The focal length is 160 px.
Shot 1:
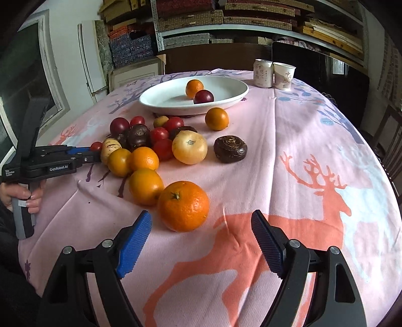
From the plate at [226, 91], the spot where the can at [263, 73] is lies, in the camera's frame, 12.1 cm right, 8.3 cm up and 0.7 cm forward.
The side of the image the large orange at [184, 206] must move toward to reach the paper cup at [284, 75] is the right.
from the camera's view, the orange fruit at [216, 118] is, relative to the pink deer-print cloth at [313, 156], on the left.
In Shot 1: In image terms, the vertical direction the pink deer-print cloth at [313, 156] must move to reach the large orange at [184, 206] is down.
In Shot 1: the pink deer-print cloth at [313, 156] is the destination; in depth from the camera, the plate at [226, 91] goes closer
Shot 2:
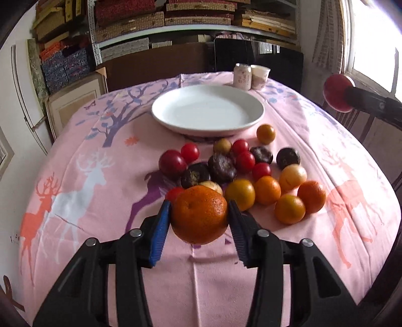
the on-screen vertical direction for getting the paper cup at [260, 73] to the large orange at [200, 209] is down
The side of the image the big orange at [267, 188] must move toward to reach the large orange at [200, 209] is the left.
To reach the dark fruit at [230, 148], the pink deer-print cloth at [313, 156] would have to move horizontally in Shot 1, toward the left.
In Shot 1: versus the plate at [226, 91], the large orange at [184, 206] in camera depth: closer
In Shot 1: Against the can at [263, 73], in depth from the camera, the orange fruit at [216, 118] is closer.
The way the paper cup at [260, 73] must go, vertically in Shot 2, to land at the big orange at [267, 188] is down.
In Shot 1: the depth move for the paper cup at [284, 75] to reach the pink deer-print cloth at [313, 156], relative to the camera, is closer
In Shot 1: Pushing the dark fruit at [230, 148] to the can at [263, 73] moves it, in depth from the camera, farther
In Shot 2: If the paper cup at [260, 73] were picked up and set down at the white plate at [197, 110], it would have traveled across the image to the left.
